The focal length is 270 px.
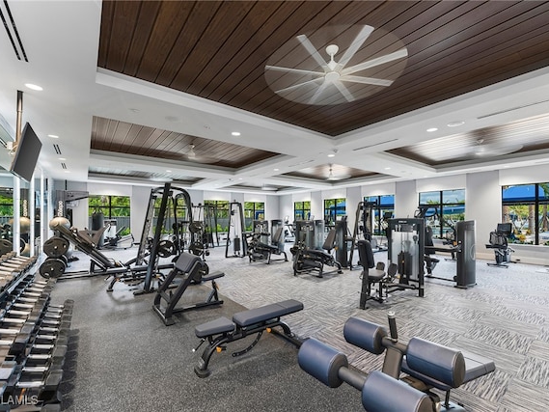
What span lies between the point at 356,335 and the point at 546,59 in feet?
11.0

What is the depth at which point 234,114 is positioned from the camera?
3897 mm

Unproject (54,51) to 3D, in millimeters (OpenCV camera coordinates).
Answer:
(-1789, -1258, 2277)

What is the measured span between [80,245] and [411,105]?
6.74 metres

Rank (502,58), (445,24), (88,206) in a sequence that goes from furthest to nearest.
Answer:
(88,206), (502,58), (445,24)

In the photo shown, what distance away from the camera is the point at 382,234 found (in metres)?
11.3

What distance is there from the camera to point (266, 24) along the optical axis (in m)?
2.24

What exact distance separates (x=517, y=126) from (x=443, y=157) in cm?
279

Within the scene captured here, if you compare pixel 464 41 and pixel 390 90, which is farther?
pixel 390 90

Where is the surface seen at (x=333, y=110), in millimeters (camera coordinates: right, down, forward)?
(882, -1426, 4074)

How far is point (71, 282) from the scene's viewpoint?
229 inches

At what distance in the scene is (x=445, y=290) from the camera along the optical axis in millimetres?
5074

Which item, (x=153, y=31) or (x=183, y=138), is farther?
(x=183, y=138)

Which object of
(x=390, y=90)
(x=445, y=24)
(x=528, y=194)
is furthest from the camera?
(x=528, y=194)

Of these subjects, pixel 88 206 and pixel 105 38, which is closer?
pixel 105 38

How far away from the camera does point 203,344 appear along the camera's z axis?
300 cm

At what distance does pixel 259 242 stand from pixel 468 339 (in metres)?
6.11

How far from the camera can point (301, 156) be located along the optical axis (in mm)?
6276

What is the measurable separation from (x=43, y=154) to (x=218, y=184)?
6.22 metres

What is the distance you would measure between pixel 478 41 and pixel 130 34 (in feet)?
10.0

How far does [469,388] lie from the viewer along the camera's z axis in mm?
2213

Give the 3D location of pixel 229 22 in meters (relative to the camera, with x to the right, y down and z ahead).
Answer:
(-0.36, -1.48, 2.22)

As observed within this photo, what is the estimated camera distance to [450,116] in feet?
12.1
